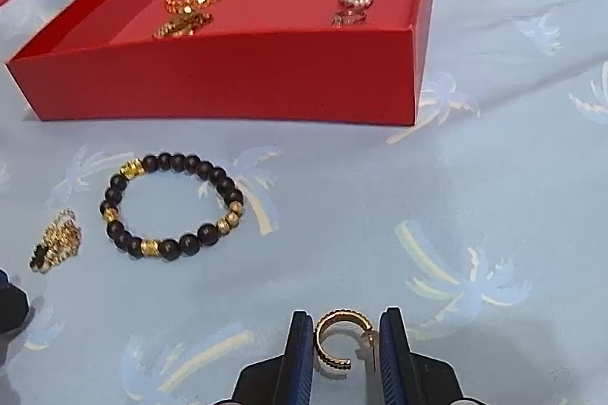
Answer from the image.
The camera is 130 mm above the bed.
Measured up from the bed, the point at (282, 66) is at 31 mm.
